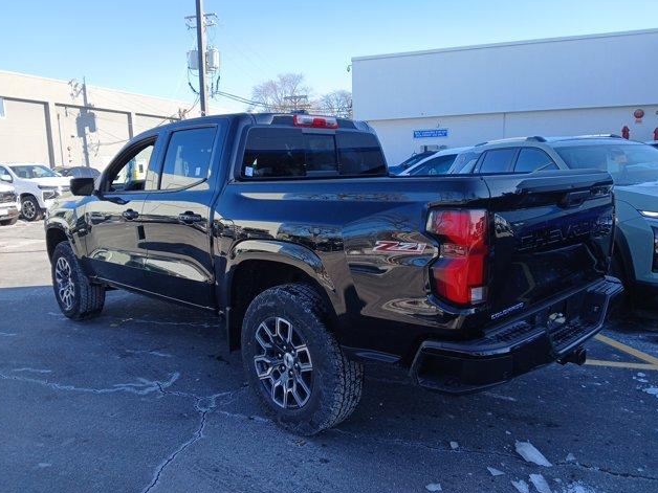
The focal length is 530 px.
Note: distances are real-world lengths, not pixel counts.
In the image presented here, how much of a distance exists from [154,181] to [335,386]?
245 centimetres

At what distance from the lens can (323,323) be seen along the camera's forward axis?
3075 mm

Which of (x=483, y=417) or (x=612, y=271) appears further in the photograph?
(x=612, y=271)

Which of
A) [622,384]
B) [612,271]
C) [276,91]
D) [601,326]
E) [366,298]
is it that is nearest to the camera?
[366,298]

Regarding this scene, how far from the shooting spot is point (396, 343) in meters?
2.76

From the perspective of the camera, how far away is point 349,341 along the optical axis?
2940 millimetres

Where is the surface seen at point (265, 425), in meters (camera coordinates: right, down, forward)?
(-0.42, 1.18, 3.52)

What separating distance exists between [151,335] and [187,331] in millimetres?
350

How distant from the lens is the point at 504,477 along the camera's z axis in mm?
2869

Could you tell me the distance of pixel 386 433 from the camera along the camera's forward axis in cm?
338

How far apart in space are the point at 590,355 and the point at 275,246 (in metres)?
3.10

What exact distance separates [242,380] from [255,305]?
1.06 meters

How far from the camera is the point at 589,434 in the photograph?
3.30m

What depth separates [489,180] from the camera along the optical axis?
8.25ft

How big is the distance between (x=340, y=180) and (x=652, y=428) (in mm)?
2491

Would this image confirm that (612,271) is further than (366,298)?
Yes

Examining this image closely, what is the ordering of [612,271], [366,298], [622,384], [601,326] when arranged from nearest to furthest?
[366,298], [601,326], [622,384], [612,271]

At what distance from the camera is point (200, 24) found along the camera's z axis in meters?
20.0

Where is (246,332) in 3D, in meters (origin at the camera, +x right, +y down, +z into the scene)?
(-0.55, 0.57, 3.54)

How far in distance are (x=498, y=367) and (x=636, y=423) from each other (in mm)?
1579

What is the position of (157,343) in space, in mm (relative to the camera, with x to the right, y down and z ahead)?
(-1653, 940, 5149)

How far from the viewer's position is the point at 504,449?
3156 mm

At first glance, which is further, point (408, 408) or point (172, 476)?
point (408, 408)
